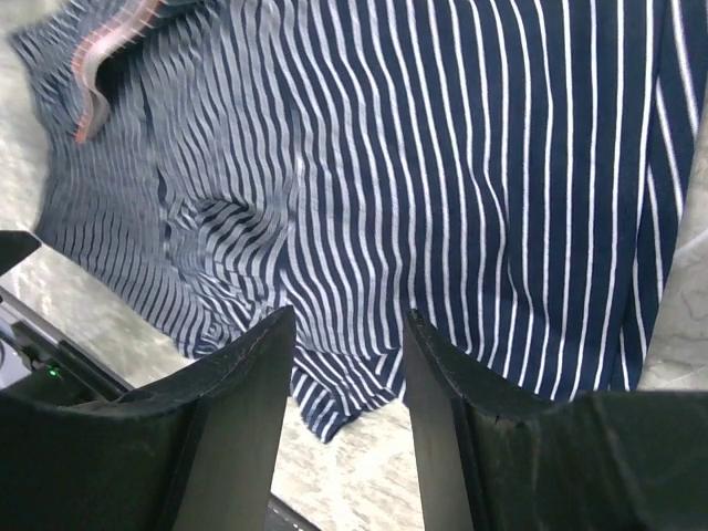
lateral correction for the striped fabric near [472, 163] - 4.2 centimetres right
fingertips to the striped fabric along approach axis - 3.9 centimetres
